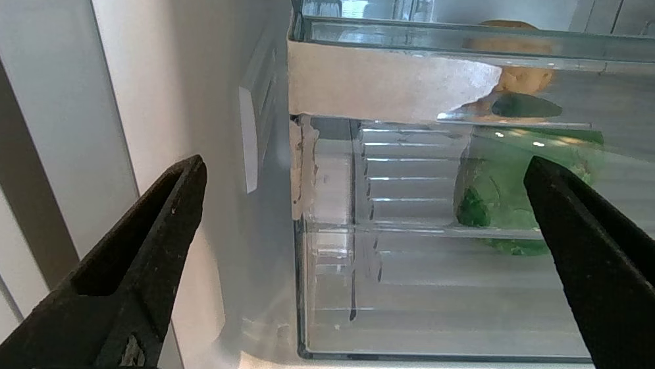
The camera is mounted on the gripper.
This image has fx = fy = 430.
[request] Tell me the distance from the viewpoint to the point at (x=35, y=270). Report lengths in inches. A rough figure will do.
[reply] I'd say 7 in.
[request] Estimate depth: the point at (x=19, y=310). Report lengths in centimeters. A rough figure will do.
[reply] Approximately 20 cm.
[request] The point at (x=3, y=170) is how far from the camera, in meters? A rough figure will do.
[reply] 0.16 m or so.
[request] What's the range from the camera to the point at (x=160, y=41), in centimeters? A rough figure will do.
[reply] Looks like 10 cm.
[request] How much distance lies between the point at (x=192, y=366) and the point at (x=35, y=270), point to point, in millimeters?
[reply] Estimated: 82 mm.
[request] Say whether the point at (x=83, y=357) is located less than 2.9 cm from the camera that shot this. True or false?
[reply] False.
